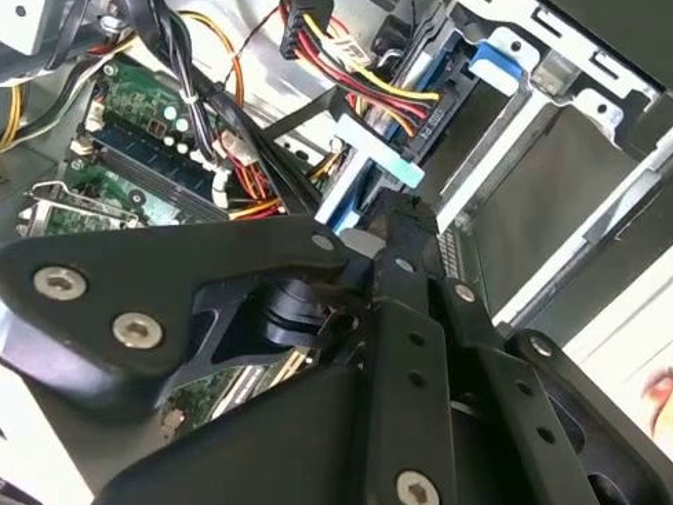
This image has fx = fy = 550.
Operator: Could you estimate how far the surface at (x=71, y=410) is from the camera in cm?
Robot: 6.8 centimetres
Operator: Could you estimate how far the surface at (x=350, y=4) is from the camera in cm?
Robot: 31.7 centimetres
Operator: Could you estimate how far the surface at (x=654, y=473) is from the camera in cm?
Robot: 8.8 centimetres
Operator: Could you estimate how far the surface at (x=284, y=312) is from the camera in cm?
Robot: 10.9 centimetres
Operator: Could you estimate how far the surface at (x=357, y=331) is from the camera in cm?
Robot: 9.7 centimetres
